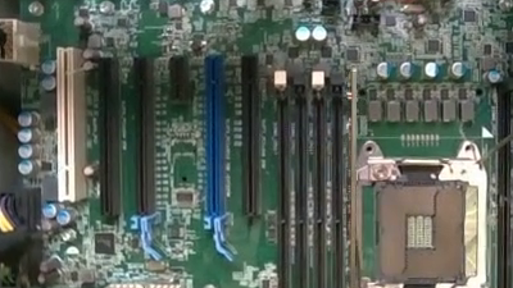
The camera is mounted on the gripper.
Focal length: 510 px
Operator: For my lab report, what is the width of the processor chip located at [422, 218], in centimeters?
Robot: About 4.9 centimeters.
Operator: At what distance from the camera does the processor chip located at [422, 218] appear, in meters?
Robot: Roughly 0.289 meters from the viewpoint.
